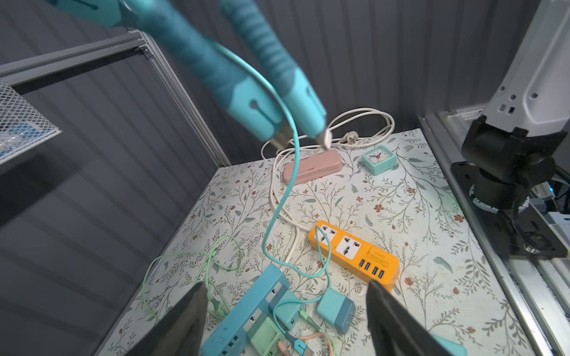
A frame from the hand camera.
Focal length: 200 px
sideways and up-down TCP shift to the teal adapter near (x=337, y=308)	Right 7.7 centimeters / down 20.6 centimeters.
fingertips to the orange power strip near (x=361, y=257)	27.7 centimeters.
the teal adapter near (x=337, y=308) forward distance from tips along the tool axis	11.9 centimeters.
